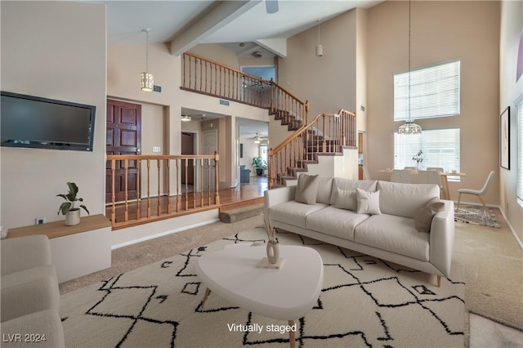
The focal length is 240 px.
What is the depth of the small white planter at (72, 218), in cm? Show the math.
Endpoints: (72, 209), (72, 226)
Real size ≈ 17.8 cm
Size in the image = 226 - 209 = 17 px
Depth = focal length * real size / size in the image = 240 * 17.8 / 17 = 251.3 cm
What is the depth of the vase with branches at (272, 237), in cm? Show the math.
Endpoints: (268, 212), (272, 264)
Real size ≈ 40.1 cm
Size in the image = sqrt((272 - 268)^2 + (264 - 212)^2) = 52 px
Depth = focal length * real size / size in the image = 240 * 40.1 / 52 = 185.1 cm
